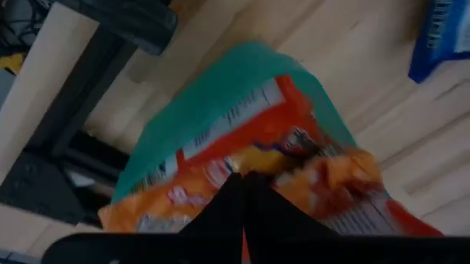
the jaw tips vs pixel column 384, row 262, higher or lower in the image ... Higher.
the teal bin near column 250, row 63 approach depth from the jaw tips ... 1.4 inches.
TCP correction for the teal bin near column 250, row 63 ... Right by 0.2 inches, up by 1.9 inches.
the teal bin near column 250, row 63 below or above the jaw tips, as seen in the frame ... Above.
